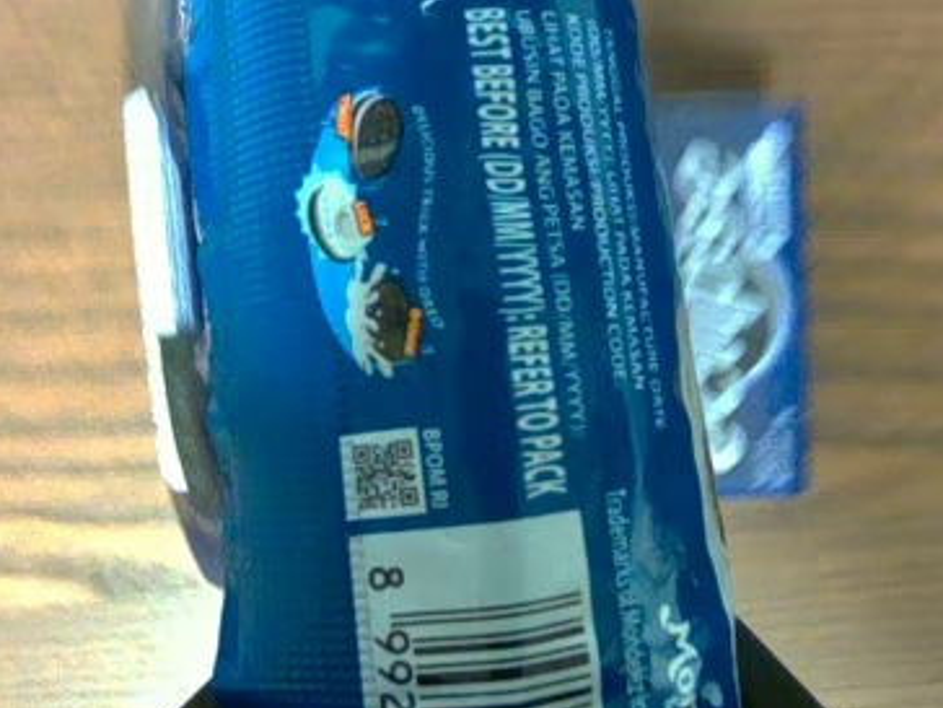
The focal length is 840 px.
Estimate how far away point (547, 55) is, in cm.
6.9
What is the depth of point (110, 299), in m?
0.183
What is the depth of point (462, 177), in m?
0.065
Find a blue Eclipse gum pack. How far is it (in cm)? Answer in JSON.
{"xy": [726, 138], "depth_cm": 16.0}
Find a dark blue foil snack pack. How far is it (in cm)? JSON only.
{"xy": [477, 654], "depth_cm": 6.1}
